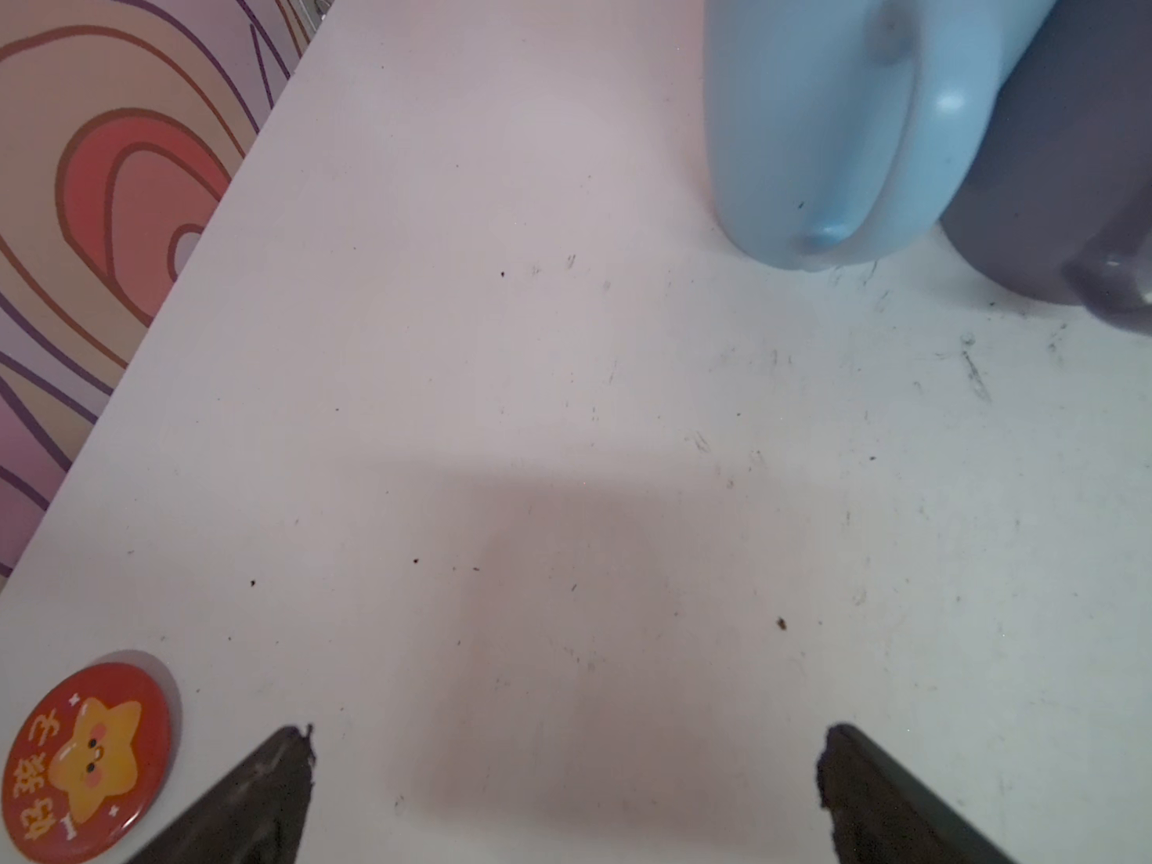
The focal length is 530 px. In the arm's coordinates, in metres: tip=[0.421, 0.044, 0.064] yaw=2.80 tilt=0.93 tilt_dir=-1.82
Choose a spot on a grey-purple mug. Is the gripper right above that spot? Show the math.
Grey-purple mug: pixel (1150, 162)
Going straight down, the gripper lands at: (583, 755)
Gap right in the picture ~ 0.137 m
Gap up in the picture ~ 0.112 m
Picture right, in the arm's axes = (cos(yaw), sin(yaw)) = (cos(2.80), sin(2.80)) = (-0.942, 0.335)
Picture up, in the arm's axes = (-sin(yaw), cos(yaw)) = (-0.335, -0.942)
Move = gap right * picture right + gap up * picture up = 0.137 * (-0.942, 0.335) + 0.112 * (-0.335, -0.942) = (-0.167, -0.060) m
New position = tip + move = (0.421, 0.044) + (-0.167, -0.060) = (0.254, -0.016) m
Distance to move = sqrt((-0.167)**2 + (-0.060)**2) = 0.177 m
Lined up (within 0.02 m)? 0.177 >= 0.02, so no
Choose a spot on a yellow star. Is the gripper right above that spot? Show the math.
Yellow star: pixel (88, 761)
Going straight down, the gripper lands at: (583, 755)
Gap right in the picture ~ -0.144 m
Gap up in the picture ~ 0.000 m
Picture right, in the arm's axes = (cos(yaw), sin(yaw)) = (cos(2.80), sin(2.80)) = (-0.942, 0.335)
Picture up, in the arm's axes = (-sin(yaw), cos(yaw)) = (-0.335, -0.942)
Move = gap right * picture right + gap up * picture up = -0.144 * (-0.942, 0.335) + 0.000 * (-0.335, -0.942) = (0.136, -0.048) m
New position = tip + move = (0.421, 0.044) + (0.136, -0.048) = (0.557, -0.004) m
Distance to move = sqrt(0.136**2 + (-0.048)**2) = 0.144 m
Lined up (within 0.02 m)? 0.144 >= 0.02, so no
